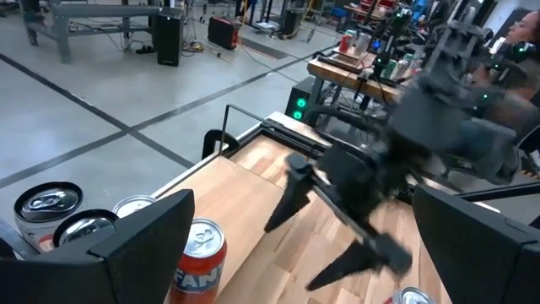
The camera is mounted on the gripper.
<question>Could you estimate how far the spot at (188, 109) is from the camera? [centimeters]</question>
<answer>266.2 cm</answer>
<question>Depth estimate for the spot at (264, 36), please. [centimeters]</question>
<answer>549.7 cm</answer>
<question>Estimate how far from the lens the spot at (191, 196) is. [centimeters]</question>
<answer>10.4 cm</answer>
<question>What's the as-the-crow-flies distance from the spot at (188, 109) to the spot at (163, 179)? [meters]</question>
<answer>1.056 m</answer>
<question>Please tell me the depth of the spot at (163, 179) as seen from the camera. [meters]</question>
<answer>1.801 m</answer>
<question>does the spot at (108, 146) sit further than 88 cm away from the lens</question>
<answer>Yes</answer>
